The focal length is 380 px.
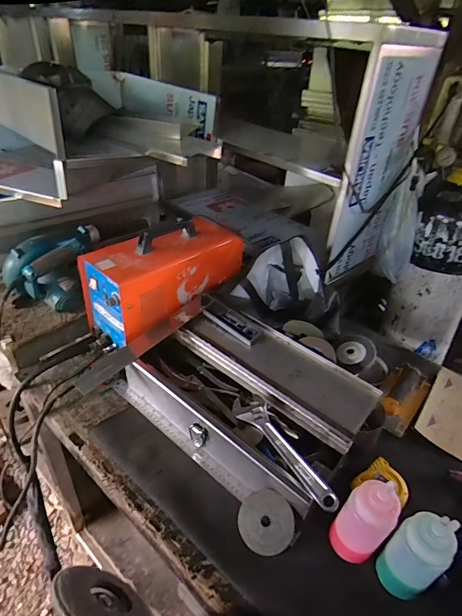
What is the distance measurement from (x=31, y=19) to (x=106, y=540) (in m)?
2.690

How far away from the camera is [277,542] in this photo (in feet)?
1.887

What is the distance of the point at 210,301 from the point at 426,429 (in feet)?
1.774

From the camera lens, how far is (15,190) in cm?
95.5

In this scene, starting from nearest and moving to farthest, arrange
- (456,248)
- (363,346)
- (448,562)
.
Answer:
1. (448,562)
2. (363,346)
3. (456,248)

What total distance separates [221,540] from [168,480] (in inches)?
5.38

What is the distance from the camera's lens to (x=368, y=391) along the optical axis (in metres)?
0.703

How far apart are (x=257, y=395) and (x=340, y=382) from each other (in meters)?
0.161

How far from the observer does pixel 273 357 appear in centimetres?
78.4

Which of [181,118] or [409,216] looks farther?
[181,118]

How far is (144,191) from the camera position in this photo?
3.884 ft

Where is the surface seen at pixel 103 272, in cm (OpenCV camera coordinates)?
(-25.8, -7.2, 76.9)

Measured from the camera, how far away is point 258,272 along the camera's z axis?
94.8 centimetres

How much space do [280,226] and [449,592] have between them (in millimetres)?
1110

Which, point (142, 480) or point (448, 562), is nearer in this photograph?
point (448, 562)

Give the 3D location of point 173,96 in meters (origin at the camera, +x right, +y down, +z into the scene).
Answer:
(-0.172, -0.640, 1.147)

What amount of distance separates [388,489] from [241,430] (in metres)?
0.265

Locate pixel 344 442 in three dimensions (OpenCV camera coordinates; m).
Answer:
(0.198, 0.234, 0.655)

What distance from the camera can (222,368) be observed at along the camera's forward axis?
78.9 cm

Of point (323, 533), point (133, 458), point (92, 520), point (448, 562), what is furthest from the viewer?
point (92, 520)

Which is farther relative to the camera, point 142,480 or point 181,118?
point 181,118

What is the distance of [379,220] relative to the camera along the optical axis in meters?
1.063

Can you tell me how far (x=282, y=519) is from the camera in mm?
587
